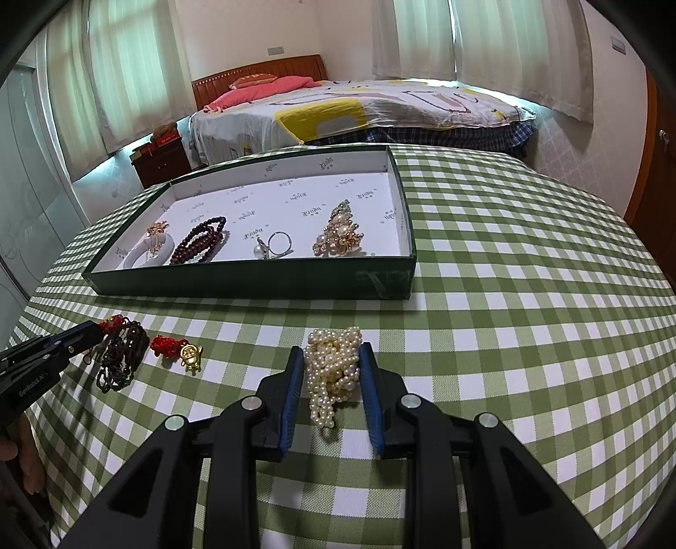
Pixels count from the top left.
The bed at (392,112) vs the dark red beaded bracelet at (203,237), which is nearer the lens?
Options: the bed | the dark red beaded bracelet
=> the dark red beaded bracelet
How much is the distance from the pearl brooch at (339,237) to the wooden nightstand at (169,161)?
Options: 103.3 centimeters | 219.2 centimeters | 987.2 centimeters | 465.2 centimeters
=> 219.2 centimeters
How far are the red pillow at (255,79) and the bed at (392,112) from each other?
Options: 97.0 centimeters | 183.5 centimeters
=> 183.5 centimeters
